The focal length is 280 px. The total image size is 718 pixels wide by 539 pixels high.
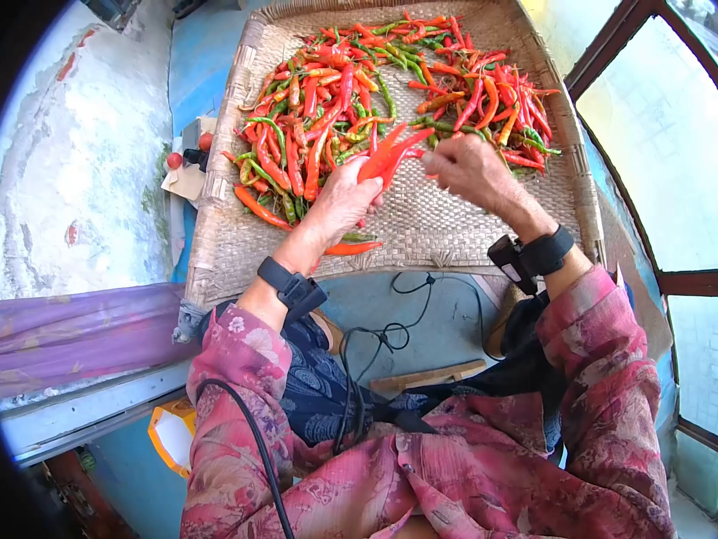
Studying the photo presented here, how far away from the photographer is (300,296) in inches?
11.62

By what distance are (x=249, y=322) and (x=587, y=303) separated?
0.328 meters

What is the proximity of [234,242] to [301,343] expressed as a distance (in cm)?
18.7

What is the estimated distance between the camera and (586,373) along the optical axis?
0.592ft

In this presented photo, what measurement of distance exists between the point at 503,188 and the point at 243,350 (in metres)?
0.293

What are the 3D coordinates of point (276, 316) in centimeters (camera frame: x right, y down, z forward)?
(-8.8, 4.9, 28.0)

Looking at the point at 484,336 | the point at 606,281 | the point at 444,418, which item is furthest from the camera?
the point at 484,336

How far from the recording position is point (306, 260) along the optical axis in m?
0.283

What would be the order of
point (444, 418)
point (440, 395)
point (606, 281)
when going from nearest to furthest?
point (606, 281), point (444, 418), point (440, 395)

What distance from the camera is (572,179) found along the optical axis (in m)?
0.325

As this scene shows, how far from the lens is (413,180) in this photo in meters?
0.407

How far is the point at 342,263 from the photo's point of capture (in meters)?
0.386

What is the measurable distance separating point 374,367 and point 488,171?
0.624 meters

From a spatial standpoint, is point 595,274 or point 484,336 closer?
point 595,274

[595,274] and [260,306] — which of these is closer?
[595,274]

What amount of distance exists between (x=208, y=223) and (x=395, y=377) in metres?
0.589

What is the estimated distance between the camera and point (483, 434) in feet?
0.929

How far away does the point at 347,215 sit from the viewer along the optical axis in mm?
281

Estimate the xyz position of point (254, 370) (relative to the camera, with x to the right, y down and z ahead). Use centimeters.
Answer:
(-11.2, 10.4, 26.2)

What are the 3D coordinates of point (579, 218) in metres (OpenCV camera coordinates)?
(0.344, -0.084, 0.327)

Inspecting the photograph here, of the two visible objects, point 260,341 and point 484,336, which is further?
point 484,336

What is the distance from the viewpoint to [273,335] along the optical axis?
27.5 cm

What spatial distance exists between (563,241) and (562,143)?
0.875 ft
